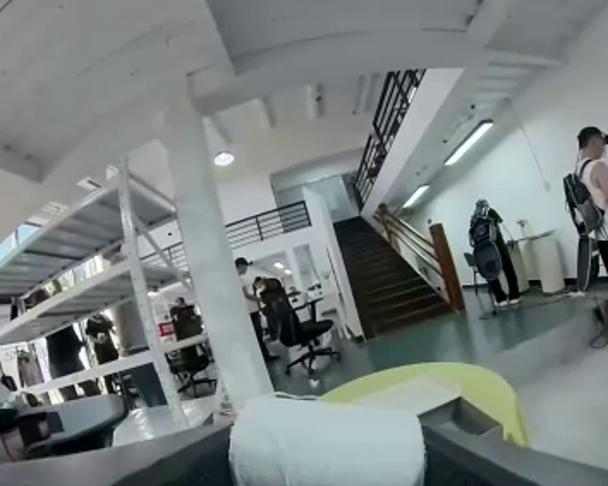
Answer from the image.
depth excess of the surface at [456, 105] over the surface at [205, 193]: 0.95 metres
closest between the surface at [528, 184] and the surface at [528, 320]: the surface at [528, 320]
farther from camera (the surface at [203, 91] vs the surface at [512, 86]): the surface at [512, 86]
